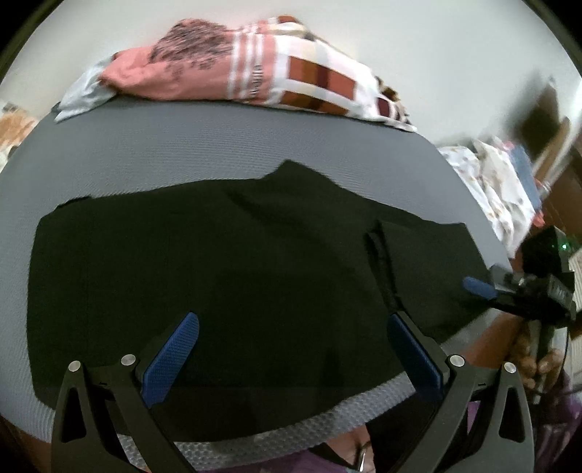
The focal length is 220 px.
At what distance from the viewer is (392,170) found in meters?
0.377

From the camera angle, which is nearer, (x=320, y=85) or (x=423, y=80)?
(x=320, y=85)

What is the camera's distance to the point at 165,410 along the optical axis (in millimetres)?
94

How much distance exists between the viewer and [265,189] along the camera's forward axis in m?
0.213

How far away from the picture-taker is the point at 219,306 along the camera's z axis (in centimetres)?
14.5

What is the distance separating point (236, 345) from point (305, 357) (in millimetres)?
49

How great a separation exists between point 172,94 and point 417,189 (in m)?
0.491

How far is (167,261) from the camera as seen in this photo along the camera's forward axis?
0.474 ft

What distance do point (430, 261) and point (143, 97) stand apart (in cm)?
55.0

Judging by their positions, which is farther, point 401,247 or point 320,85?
point 320,85

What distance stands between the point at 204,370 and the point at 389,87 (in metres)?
0.803

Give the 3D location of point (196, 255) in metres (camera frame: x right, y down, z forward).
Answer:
(-0.071, 0.006, 0.156)

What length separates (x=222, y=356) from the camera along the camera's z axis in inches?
5.08

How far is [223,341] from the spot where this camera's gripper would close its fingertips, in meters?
0.053

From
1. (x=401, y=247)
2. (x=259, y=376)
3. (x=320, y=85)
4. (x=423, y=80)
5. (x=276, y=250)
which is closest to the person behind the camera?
(x=259, y=376)

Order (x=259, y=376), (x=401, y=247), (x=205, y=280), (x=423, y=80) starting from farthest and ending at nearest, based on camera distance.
(x=423, y=80) → (x=401, y=247) → (x=205, y=280) → (x=259, y=376)

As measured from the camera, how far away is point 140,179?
202mm

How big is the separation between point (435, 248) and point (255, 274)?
0.809 feet

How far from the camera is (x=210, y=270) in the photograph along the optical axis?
0.509ft

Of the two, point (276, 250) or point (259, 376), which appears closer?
point (259, 376)

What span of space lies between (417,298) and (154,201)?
10.84 inches

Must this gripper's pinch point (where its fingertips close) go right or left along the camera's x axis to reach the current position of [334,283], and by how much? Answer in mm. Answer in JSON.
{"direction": "right", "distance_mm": 37}

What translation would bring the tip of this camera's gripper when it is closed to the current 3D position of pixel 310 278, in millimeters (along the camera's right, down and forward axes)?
(15, -9, 50)

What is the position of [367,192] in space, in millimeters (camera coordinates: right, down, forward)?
(110, -79, 306)

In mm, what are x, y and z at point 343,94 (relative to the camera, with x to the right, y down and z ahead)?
(107, -316, 377)

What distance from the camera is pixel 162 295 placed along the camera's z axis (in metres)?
0.133

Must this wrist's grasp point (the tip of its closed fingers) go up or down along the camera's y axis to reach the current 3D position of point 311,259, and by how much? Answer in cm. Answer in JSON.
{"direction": "up", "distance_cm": 2.4}
